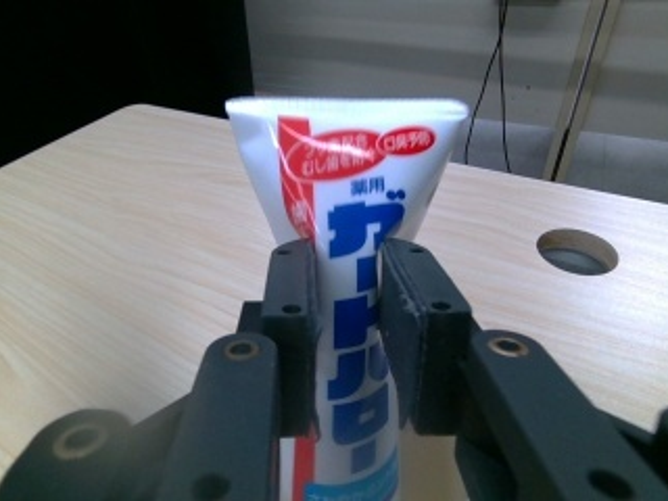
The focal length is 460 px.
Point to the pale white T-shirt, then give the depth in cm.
pale white T-shirt not visible
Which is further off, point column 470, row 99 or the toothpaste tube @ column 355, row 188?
point column 470, row 99
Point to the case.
case not visible
